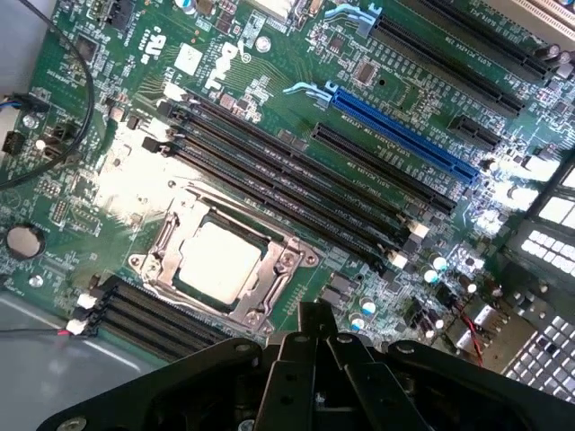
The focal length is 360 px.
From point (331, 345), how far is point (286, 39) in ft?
0.511

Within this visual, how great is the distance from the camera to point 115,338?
0.232m

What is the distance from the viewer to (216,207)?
0.206m

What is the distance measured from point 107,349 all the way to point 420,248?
0.210 meters

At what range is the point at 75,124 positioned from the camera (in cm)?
20.2

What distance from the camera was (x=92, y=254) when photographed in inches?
8.74

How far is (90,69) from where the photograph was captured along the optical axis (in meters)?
0.194

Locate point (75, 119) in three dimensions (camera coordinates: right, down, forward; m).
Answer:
(-0.121, -0.057, 0.201)

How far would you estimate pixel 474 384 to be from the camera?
8.5 centimetres

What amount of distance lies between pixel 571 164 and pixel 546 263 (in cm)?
6.1

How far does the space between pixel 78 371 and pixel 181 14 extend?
0.701 feet

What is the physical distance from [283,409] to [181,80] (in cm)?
17.7

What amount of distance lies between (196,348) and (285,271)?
8.2cm

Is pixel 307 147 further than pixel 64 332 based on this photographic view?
No

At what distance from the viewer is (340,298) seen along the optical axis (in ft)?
0.718

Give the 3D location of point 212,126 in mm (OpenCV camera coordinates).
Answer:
(-41, -52, 195)

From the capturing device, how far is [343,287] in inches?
8.45

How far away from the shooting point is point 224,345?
10.5 cm

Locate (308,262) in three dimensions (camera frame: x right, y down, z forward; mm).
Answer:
(13, 26, 214)

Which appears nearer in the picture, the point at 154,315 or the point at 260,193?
the point at 260,193

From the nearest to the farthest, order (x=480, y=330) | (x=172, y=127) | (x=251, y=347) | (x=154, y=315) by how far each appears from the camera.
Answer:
(x=251, y=347) < (x=172, y=127) < (x=480, y=330) < (x=154, y=315)

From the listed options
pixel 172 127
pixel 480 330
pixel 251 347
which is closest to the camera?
pixel 251 347
